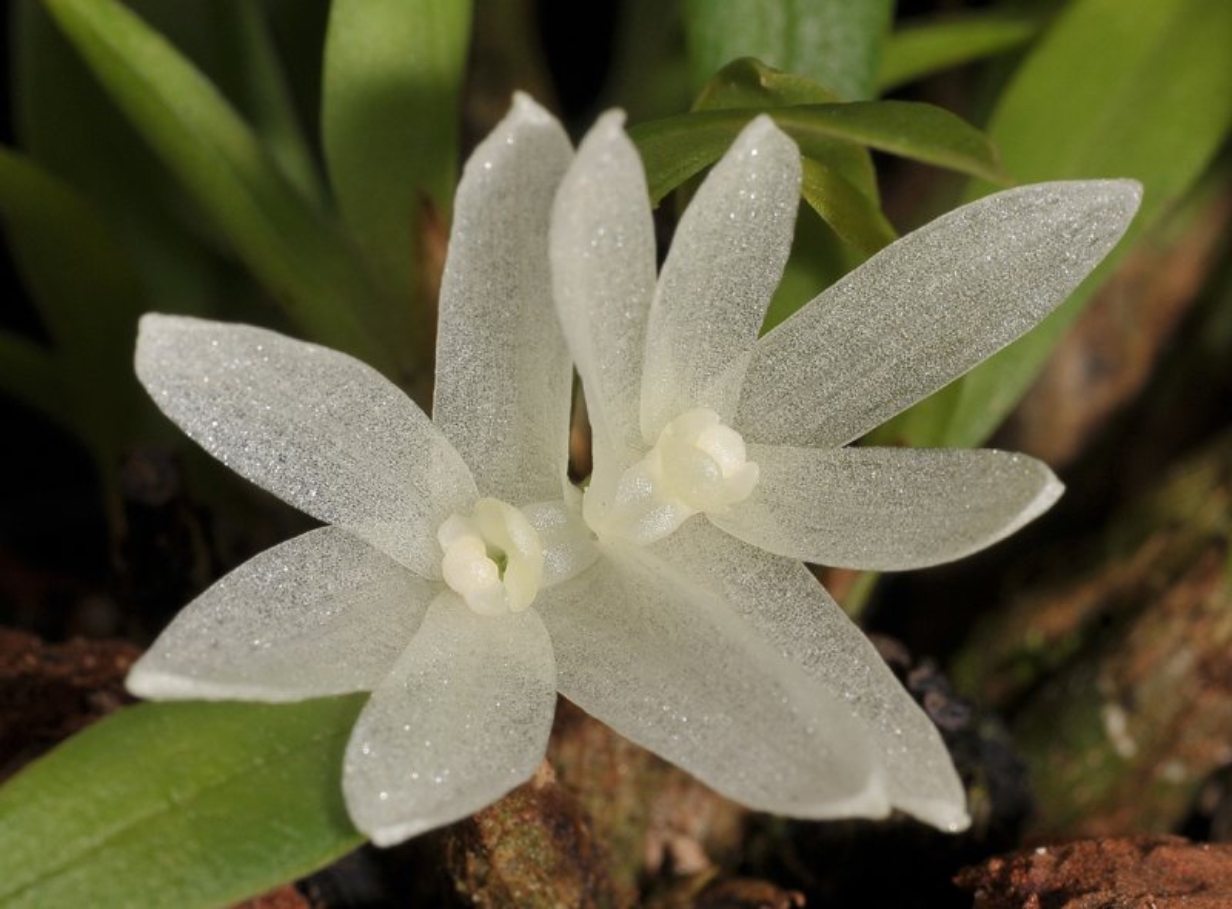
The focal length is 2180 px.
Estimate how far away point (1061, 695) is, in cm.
6.5
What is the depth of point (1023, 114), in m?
0.067
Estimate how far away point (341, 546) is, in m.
0.050
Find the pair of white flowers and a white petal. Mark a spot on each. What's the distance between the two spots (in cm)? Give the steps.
Pair of white flowers: at (659, 498), depth ~ 5.0 cm
White petal: at (927, 310), depth ~ 5.1 cm
Difference across the image ~ 0.8 cm
Depth difference = 5.1 - 5.0 = 0.1 cm
Distance = sqrt(difference across the image**2 + depth difference**2) = sqrt(0.8**2 + 0.1**2) = 0.8 cm
